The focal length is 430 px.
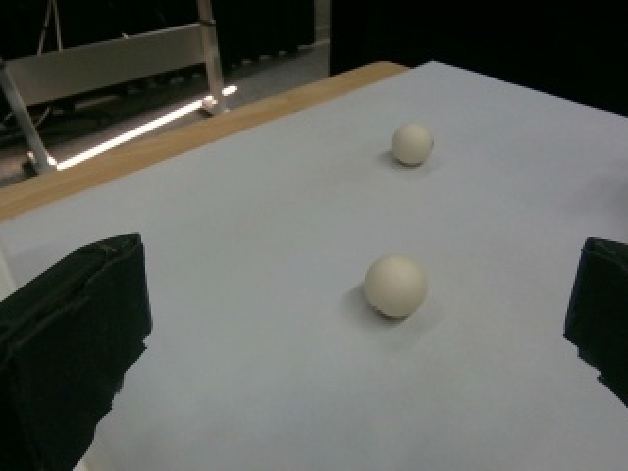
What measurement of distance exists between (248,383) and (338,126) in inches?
13.19

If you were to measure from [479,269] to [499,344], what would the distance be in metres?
0.066

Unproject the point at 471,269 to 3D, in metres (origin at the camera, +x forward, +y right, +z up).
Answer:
(0.315, 0.117, -0.026)

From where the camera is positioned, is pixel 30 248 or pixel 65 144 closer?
pixel 30 248

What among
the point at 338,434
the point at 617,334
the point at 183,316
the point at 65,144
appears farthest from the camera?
the point at 65,144

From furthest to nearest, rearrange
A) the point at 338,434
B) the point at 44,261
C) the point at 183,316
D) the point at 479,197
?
1. the point at 479,197
2. the point at 44,261
3. the point at 183,316
4. the point at 338,434

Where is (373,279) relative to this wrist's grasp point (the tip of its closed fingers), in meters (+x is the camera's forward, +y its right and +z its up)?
(0.152, 0.027, -0.020)

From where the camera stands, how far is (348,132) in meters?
0.484

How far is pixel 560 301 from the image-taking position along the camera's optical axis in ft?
0.956

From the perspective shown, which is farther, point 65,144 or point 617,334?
point 65,144

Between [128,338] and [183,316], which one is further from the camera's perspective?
[183,316]

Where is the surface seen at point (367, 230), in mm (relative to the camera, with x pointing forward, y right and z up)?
(349, 44, 4)

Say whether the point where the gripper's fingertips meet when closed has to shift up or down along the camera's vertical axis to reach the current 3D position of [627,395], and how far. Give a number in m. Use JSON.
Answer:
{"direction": "down", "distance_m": 0.020}

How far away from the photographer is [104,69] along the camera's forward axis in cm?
159.9

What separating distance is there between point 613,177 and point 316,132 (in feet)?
1.001

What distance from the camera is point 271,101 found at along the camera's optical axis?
60.3cm

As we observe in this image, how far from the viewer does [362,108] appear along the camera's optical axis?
1.750ft

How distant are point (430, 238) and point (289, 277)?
120mm

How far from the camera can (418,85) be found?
59.5 cm

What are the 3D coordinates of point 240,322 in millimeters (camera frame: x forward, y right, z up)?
(278, -48, -57)

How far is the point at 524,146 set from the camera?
460mm

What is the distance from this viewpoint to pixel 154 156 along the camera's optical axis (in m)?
0.487

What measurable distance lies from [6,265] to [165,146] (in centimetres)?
34.3

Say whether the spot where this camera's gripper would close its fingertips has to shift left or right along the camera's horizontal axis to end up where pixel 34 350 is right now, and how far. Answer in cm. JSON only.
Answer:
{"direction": "left", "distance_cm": 4.8}

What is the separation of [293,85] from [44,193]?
6.748ft

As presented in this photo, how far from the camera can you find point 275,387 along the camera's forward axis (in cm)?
24.2

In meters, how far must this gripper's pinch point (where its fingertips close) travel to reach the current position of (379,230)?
0.240
